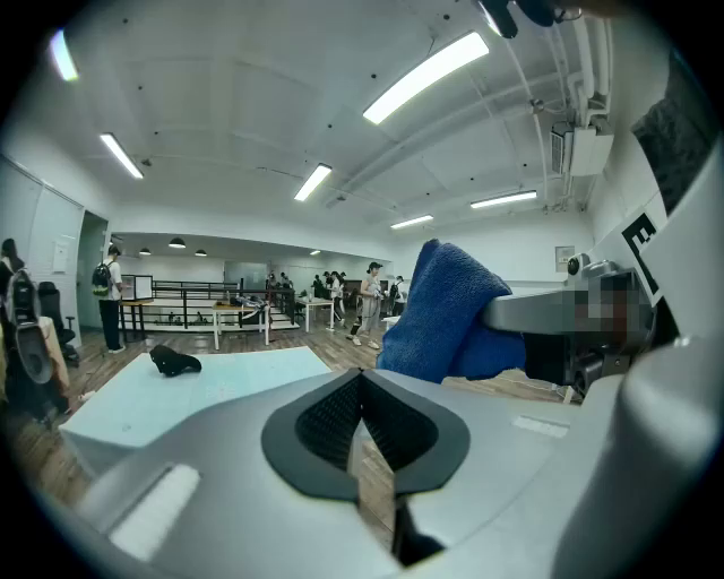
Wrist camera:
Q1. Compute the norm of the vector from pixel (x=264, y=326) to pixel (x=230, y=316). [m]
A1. 0.82 metres

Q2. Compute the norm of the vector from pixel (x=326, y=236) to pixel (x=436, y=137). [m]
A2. 3.43 metres

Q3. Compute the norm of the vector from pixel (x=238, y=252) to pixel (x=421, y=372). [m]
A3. 5.58 metres

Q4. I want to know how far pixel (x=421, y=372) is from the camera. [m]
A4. About 0.14 metres.

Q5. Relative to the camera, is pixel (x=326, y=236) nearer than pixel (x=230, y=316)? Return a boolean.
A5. false

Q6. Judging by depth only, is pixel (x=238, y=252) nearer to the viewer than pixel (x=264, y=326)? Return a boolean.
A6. false

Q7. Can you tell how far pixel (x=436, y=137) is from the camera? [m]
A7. About 1.86 metres.

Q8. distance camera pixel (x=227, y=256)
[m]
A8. Pixel (x=227, y=256) sits about 4.08 metres away.

